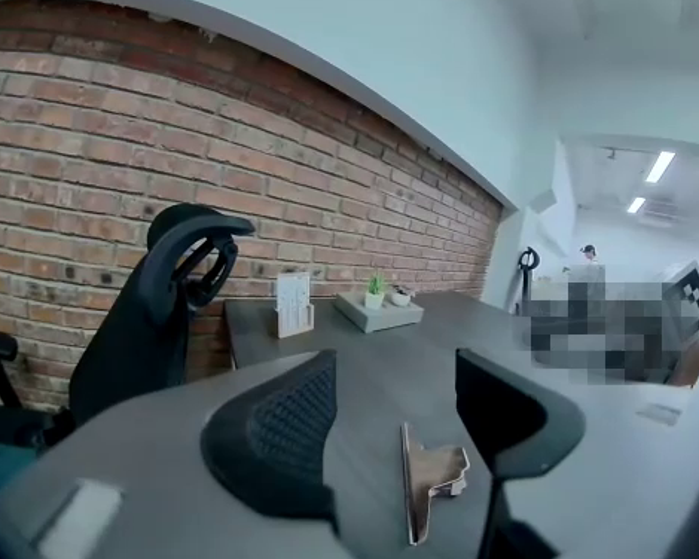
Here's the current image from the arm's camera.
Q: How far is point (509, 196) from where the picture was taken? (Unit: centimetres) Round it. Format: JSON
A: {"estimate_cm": 114}
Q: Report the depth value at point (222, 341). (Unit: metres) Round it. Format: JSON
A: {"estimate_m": 0.65}
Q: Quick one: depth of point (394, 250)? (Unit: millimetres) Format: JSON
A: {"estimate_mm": 918}
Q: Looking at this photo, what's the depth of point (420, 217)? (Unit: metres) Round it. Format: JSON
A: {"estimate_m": 0.94}
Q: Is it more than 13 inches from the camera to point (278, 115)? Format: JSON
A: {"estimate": true}
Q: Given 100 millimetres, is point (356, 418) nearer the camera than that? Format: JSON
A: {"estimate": false}
